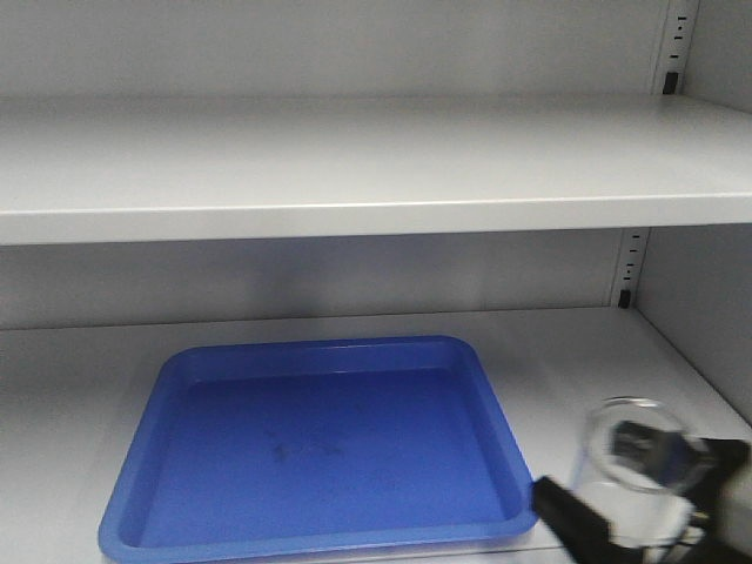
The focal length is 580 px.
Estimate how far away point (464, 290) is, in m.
0.77
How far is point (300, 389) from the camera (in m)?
0.62
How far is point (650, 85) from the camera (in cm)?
66.5
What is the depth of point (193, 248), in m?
0.71
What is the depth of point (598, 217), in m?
0.34
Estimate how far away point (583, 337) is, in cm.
71.7
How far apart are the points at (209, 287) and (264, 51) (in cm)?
29.3
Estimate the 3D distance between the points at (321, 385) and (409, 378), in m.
0.10
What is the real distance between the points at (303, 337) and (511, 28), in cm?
42.9
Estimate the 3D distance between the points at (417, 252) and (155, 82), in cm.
36.2
